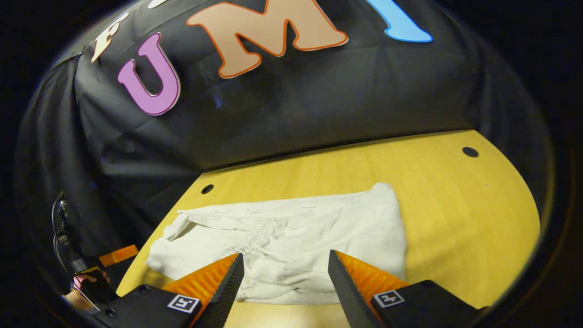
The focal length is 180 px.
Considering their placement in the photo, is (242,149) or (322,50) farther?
(242,149)

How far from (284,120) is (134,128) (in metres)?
0.562

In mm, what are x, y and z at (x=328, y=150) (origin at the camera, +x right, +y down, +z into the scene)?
(113, -47, 544)

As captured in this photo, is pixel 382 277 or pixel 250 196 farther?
pixel 250 196

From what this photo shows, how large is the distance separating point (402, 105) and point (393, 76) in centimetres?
9.4

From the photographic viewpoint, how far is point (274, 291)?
0.667 feet

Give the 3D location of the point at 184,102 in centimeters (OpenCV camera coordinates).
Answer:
(-31.5, -22.0, 44.3)

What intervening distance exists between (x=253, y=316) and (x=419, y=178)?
1.434 ft

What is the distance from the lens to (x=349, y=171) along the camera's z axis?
16.70 inches

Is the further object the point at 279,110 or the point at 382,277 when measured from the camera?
the point at 279,110

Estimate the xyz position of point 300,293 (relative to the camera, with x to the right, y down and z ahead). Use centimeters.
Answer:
(1.6, 21.3, 19.8)

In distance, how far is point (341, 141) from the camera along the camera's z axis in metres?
0.516

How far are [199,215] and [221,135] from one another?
28.3 centimetres

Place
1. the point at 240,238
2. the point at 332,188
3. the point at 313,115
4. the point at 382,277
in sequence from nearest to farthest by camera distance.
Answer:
the point at 382,277
the point at 240,238
the point at 332,188
the point at 313,115

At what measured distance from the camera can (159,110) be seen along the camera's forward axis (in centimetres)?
43.2

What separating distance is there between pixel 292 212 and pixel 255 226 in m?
0.085

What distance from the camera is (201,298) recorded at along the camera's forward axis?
0.216 feet

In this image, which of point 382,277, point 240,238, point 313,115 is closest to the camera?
point 382,277

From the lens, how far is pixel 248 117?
49.0cm

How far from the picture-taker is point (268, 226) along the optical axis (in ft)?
1.108

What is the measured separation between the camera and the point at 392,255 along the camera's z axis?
170 millimetres

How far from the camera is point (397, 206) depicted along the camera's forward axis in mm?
236

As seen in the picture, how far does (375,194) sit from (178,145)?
2.047 feet
